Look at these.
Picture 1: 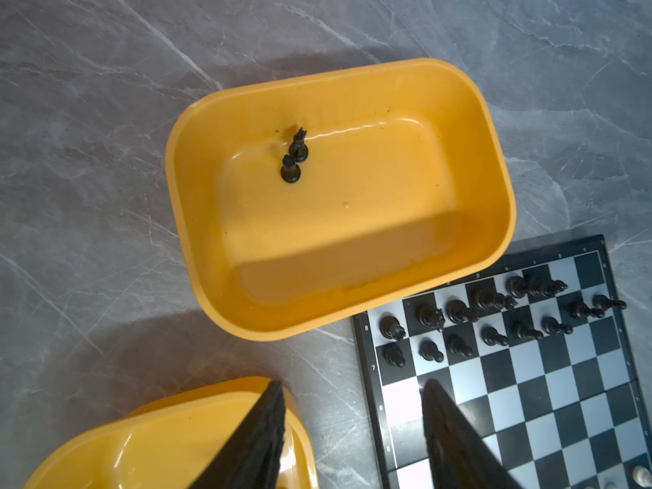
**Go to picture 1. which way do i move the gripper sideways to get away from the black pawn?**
left

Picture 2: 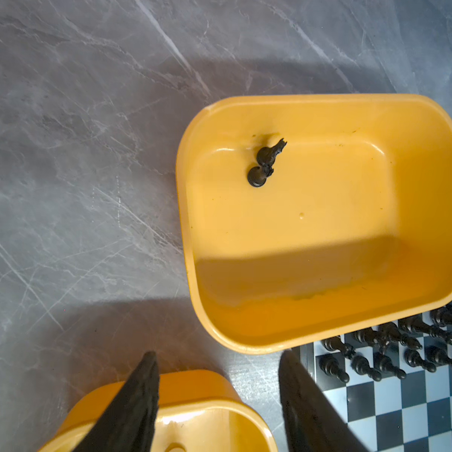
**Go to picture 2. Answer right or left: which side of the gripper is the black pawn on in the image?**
right

